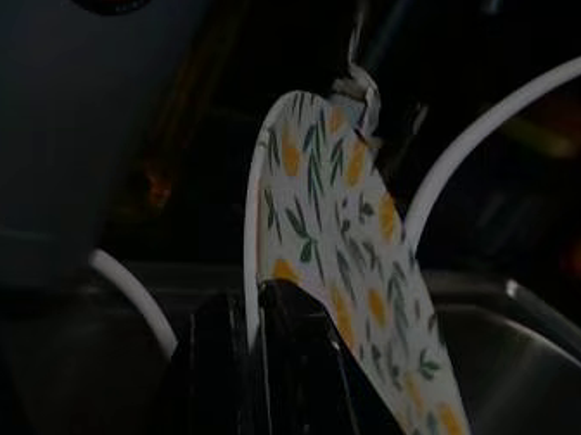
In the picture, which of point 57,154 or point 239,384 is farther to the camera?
point 57,154

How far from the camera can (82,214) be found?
0.317 m

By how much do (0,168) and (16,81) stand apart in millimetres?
39

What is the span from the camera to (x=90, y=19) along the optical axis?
0.845 feet

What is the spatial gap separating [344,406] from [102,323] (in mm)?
321

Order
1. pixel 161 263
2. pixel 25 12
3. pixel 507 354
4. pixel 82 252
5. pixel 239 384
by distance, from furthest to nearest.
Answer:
1. pixel 507 354
2. pixel 161 263
3. pixel 82 252
4. pixel 25 12
5. pixel 239 384

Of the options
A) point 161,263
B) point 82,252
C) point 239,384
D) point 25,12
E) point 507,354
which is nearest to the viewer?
point 239,384

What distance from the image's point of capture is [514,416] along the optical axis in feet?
2.112

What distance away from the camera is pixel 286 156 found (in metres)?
0.166

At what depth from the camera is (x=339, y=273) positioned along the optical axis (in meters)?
0.194

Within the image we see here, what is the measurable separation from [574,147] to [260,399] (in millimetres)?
619

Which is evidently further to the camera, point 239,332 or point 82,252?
point 82,252

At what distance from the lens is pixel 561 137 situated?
0.635 metres

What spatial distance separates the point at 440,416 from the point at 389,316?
36 mm

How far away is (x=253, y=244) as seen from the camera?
0.110 metres

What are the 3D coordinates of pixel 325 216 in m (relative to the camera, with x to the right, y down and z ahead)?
(0.009, 0.000, 0.189)

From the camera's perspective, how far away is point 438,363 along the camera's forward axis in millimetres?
235

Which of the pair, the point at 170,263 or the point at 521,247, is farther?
the point at 521,247

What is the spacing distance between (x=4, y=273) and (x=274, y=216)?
0.201 metres

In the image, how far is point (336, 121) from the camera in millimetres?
201

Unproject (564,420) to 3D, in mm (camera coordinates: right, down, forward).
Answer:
(227, 169, 627)

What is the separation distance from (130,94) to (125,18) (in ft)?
0.121

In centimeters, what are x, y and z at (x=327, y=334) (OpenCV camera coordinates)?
(0.4, 1.4, 8.9)
